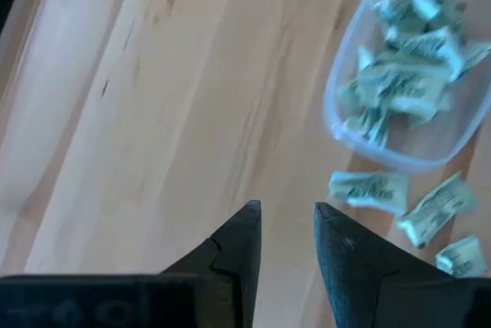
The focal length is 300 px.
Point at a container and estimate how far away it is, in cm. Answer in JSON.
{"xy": [421, 148], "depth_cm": 22.6}
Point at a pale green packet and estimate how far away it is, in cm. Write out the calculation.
Pixel: (368, 189)
Endpoints: (330, 181), (407, 196)
Size in the image = sqrt((407 - 330)^2 + (196 - 181)^2) = 78 px
Actual size ≈ 5.9 cm
Distance from the camera = focal length * actual size / size in the image = 300 * 5.9 / 78 = 22.7 cm
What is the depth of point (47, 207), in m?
0.240
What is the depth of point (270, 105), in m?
0.237
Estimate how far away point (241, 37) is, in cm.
24.3
